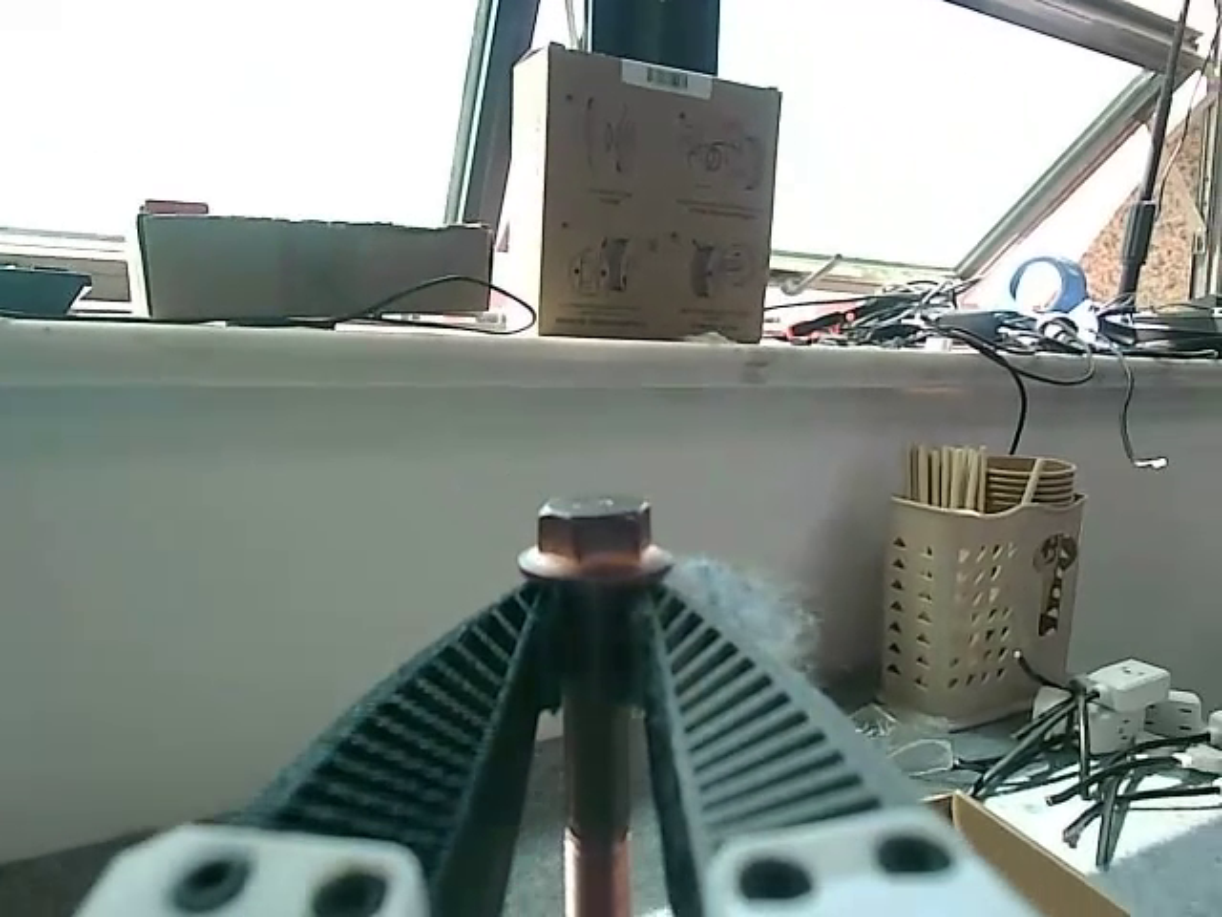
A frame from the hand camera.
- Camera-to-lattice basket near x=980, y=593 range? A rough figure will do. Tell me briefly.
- Around 61 cm.
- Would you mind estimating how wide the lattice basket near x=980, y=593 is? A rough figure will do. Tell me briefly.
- 14 cm wide.
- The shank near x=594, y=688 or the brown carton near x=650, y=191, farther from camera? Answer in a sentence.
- The farther one is the brown carton.
